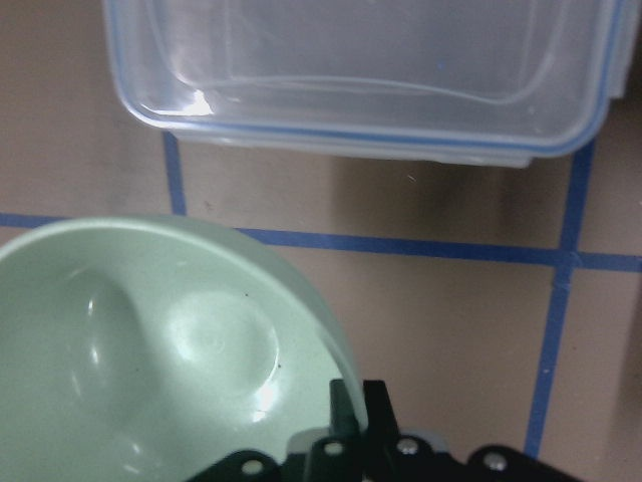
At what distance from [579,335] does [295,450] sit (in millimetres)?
226

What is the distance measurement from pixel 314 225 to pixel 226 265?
0.131 m

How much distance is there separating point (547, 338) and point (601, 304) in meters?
0.036

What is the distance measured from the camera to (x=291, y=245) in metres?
0.297

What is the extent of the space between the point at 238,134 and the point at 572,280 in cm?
20.5

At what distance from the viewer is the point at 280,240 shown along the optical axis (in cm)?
29.8

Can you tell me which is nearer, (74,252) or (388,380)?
(74,252)

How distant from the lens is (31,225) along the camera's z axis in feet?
1.093

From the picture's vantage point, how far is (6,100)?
307mm

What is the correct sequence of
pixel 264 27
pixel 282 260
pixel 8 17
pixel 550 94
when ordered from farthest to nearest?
pixel 8 17
pixel 264 27
pixel 550 94
pixel 282 260

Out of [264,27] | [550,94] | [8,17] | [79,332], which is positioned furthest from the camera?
[8,17]

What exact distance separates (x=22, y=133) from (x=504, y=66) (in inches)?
11.93

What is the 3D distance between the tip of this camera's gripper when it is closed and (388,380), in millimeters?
159

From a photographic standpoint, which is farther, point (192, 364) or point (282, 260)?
point (192, 364)

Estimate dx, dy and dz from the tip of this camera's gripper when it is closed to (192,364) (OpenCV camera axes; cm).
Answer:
(-6.5, -0.8, 2.9)

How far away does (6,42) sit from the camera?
0.964ft

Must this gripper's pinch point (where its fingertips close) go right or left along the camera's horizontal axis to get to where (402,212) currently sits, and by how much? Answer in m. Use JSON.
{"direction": "right", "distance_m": 0.035}

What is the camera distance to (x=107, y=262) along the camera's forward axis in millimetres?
161

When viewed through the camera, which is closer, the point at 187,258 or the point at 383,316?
the point at 187,258

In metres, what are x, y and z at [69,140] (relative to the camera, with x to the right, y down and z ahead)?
(-0.167, -0.066, 0.306)

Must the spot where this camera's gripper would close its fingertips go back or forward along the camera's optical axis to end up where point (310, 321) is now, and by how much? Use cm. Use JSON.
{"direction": "back", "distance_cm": 3.9}

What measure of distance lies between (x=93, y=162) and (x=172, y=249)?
18.9 cm

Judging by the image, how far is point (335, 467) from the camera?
0.106 metres

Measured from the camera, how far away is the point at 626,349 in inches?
10.86

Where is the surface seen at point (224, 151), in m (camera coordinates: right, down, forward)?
(-0.061, -0.055, 0.287)

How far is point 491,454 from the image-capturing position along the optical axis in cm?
10.7

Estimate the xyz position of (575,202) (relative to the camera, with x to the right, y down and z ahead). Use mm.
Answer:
(139, -21, 256)
